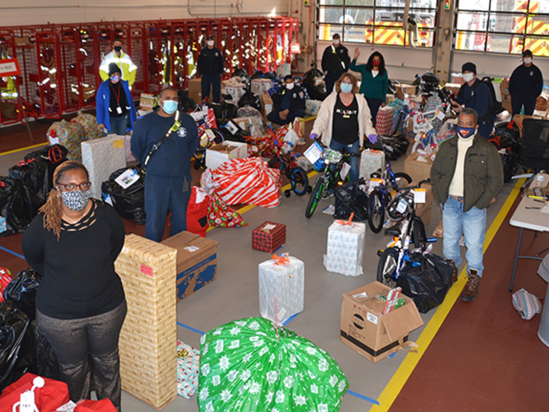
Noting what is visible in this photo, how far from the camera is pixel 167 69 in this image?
49.4ft

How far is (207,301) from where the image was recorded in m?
5.62

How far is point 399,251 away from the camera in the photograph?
5.45 m

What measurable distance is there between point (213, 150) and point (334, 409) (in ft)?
18.1

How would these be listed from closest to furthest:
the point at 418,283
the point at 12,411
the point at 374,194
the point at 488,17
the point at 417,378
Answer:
the point at 12,411
the point at 417,378
the point at 418,283
the point at 374,194
the point at 488,17

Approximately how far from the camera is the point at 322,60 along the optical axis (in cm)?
1411

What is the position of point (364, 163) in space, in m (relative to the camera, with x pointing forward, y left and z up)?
(8.50, -1.34, 0.64)

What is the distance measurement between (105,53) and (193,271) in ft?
31.7

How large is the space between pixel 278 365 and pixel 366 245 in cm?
365

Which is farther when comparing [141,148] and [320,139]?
[320,139]

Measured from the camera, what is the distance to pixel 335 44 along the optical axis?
45.5 feet

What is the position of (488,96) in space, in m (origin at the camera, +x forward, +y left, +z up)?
(9.15, -3.43, 1.75)

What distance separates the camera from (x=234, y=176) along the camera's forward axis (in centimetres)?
795

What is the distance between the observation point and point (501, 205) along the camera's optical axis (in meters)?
8.48

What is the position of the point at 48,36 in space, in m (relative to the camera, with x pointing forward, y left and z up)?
(11.90, 4.74, 3.55)

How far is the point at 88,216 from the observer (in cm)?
325

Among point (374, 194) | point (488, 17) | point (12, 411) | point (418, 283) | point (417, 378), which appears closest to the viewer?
point (12, 411)

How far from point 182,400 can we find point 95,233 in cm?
167

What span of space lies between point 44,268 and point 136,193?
410 centimetres

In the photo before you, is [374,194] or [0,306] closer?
[0,306]

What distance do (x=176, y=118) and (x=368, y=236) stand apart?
9.81 feet

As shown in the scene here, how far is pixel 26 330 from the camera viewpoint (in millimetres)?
3772

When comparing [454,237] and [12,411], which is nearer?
[12,411]
